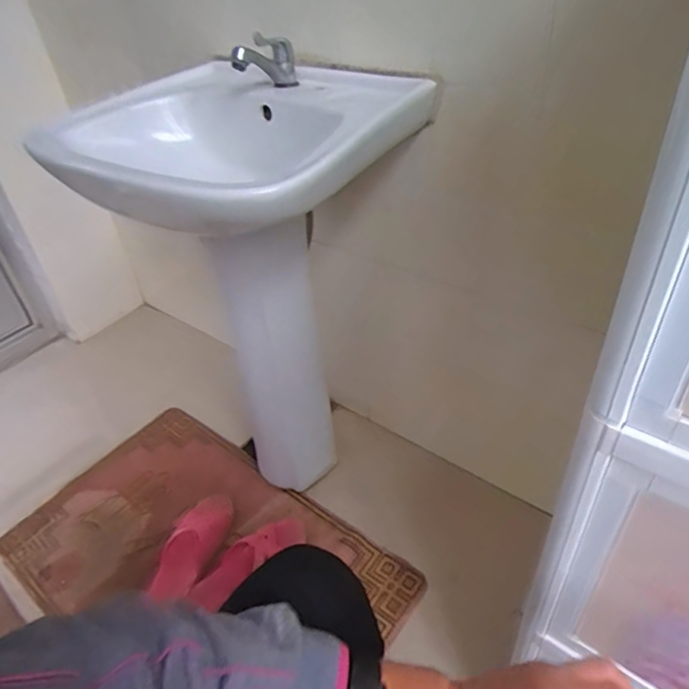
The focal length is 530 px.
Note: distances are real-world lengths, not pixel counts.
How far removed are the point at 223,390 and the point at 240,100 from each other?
1.043 m

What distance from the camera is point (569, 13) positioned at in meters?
0.552

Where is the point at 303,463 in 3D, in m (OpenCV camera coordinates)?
(-0.080, 0.233, 1.038)

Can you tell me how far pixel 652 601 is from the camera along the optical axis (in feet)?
1.241

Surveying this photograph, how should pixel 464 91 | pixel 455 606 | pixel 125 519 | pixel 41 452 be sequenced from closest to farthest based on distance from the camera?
1. pixel 464 91
2. pixel 455 606
3. pixel 125 519
4. pixel 41 452

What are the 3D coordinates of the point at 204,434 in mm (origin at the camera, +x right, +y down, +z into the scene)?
(-298, 192, 1132)

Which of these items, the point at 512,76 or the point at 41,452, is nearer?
the point at 512,76

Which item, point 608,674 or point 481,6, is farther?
point 481,6

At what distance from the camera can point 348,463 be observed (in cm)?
103.9

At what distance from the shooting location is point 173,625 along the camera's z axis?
316 millimetres

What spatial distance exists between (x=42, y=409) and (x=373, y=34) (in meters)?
1.257

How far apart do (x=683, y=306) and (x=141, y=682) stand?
1.135 feet

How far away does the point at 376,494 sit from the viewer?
3.270 ft

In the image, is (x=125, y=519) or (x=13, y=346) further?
(x=13, y=346)

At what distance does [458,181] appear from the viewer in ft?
2.476

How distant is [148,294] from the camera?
157.8 centimetres

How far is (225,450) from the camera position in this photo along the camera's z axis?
110.9 centimetres

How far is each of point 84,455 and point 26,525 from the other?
22.26 inches

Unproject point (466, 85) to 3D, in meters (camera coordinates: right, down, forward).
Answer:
(0.149, -0.316, 0.647)

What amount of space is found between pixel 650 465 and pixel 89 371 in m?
1.414

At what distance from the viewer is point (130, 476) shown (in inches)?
42.85

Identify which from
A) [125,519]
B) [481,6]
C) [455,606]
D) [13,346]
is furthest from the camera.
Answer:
[13,346]

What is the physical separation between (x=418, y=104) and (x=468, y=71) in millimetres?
72
